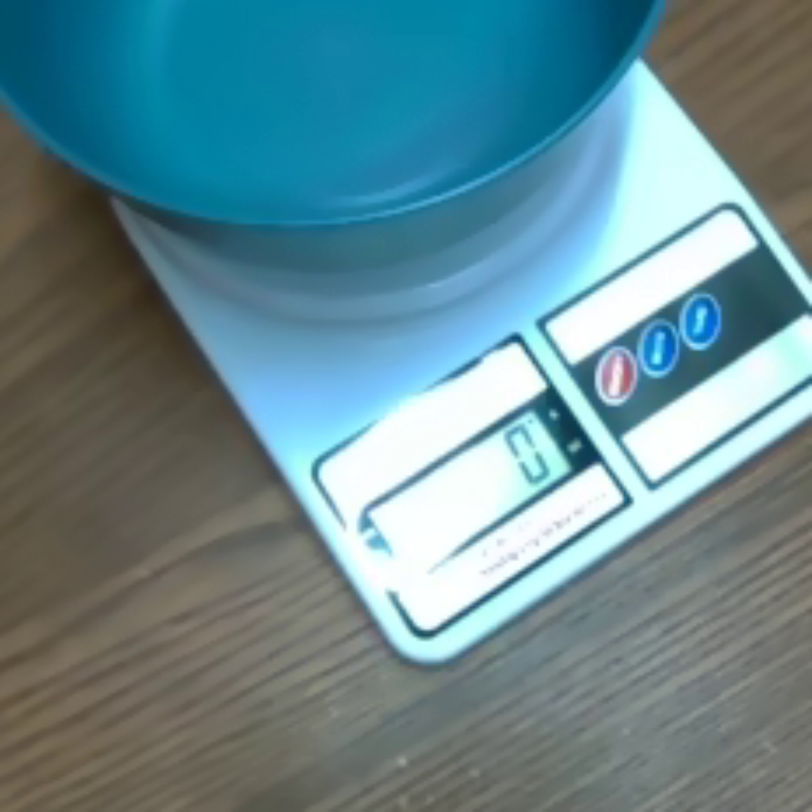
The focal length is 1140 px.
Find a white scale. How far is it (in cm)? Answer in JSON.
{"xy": [509, 393], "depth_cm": 30.7}
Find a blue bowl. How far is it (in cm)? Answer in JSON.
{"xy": [299, 22], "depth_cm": 31.3}
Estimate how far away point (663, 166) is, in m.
0.323
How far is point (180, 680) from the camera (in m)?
0.307
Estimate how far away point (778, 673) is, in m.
0.309
